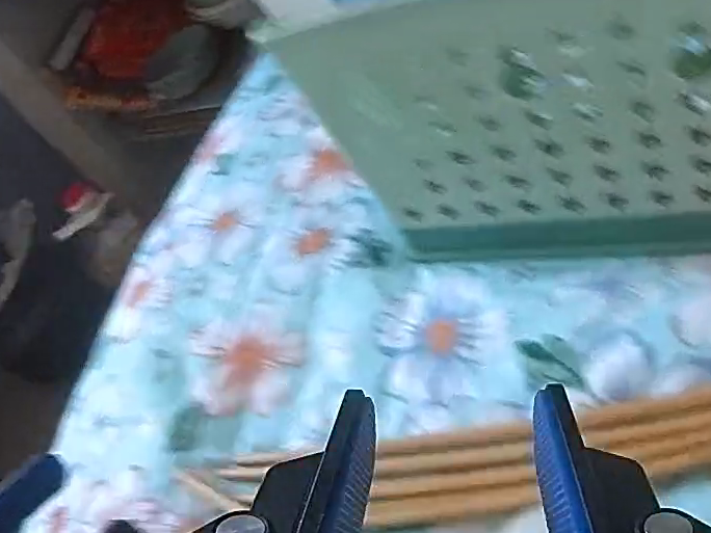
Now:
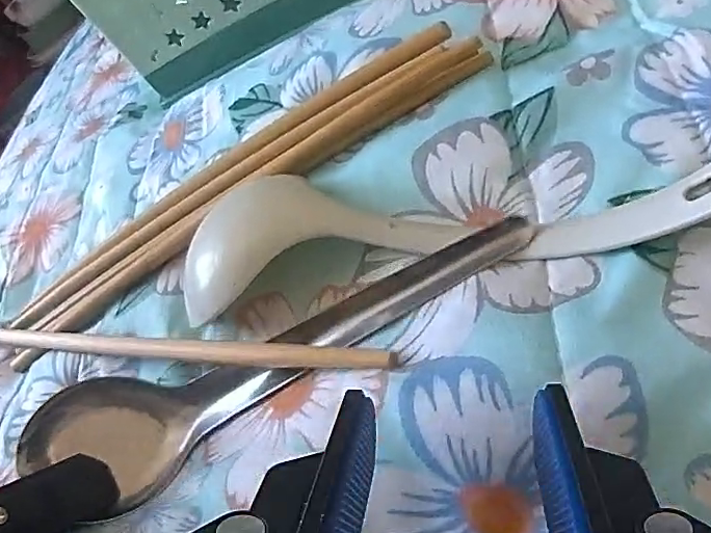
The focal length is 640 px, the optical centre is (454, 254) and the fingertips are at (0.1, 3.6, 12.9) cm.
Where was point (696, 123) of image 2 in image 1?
out of view
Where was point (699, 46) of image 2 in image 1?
out of view
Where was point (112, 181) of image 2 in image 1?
[353, 347]
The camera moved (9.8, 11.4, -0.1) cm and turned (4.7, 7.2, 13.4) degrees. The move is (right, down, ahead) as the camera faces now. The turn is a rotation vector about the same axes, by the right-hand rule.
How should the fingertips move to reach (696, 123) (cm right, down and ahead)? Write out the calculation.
Same point in image 1: out of view, so can't triangulate
Estimated depth ≈ 16.2 cm
Right of the camera ≈ 6.6 cm
Down from the camera ≈ -3.6 cm
Offset = (right, down, depth) - fingertips = (6.6, -3.6, 16.2) - (0.1, 3.6, 12.9) = (6.5, -7.2, 3.3) cm
Between the fingers? no
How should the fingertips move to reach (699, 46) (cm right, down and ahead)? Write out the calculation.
Same point in image 1: out of view, so can't triangulate
Estimated depth ≈ 17.7 cm
Right of the camera ≈ 7.4 cm
Down from the camera ≈ -6.3 cm
Offset = (right, down, depth) - fingertips = (7.4, -6.3, 17.7) - (0.1, 3.6, 12.9) = (7.3, -9.9, 4.8) cm
Between the fingers? no
